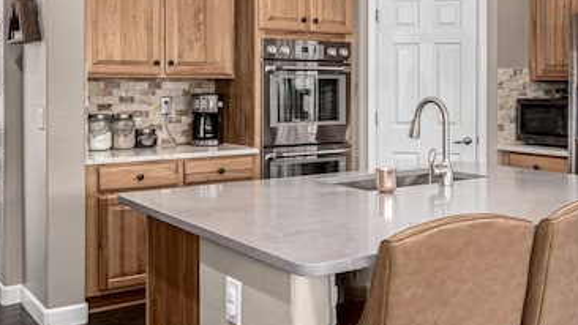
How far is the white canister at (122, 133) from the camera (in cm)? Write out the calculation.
Endpoints: (123, 113), (123, 150)
Actual span ≈ 23.5 cm
Apparent span = 150 − 113 = 37 px
Focal length ≈ 710 px
Distance = focal length × actual span / apparent span = 710 × 23.5 / 37 = 450.9 cm
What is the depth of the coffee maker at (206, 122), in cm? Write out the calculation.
Endpoints: (206, 93), (206, 144)
Actual span ≈ 35.0 cm
Apparent span = 144 − 93 = 51 px
Distance = focal length × actual span / apparent span = 710 × 35.0 / 51 = 487.3 cm
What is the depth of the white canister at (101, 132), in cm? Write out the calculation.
Endpoints: (99, 113), (100, 151)
Actual span ≈ 23.9 cm
Apparent span = √((100 − 99)² + (151 − 113)²) = 38 px
Distance = focal length × actual span / apparent span = 710 × 23.9 / 38 = 446.6 cm
